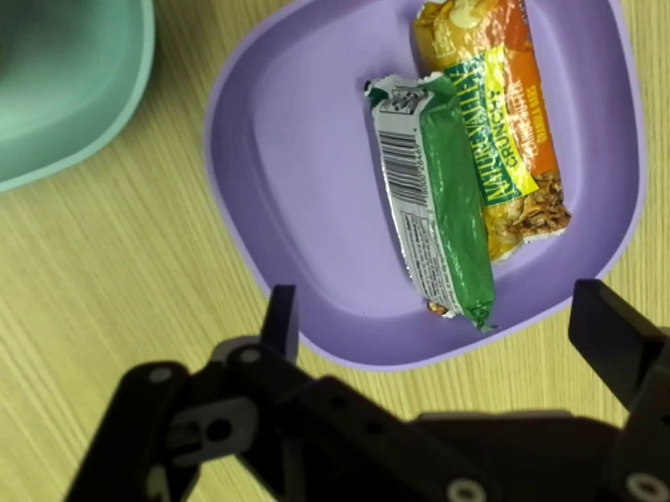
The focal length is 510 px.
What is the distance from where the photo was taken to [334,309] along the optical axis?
0.917 ft

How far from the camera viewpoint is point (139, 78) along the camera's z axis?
0.195 m

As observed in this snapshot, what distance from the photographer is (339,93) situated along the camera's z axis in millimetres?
237

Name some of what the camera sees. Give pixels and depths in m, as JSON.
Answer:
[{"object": "purple plate", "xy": [321, 175], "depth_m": 0.253}, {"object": "green snack bar", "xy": [442, 194], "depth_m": 0.218}]

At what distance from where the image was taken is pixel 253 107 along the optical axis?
9.20 inches

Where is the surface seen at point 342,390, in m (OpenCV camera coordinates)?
(0.001, 0.026, 0.096)

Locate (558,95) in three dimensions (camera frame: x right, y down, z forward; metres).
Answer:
(0.108, -0.075, 0.247)

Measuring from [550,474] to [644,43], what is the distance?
236mm

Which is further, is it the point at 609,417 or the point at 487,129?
the point at 609,417

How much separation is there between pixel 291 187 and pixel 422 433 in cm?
18.4

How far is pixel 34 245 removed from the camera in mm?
255

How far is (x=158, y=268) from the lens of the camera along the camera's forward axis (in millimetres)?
268

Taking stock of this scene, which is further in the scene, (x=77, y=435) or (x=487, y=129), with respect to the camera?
(x=77, y=435)

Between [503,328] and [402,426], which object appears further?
[503,328]

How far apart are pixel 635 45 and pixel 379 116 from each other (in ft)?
0.424

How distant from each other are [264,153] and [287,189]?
0.069 ft

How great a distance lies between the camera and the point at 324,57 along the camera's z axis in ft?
0.751

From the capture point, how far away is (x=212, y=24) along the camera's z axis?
22.1cm
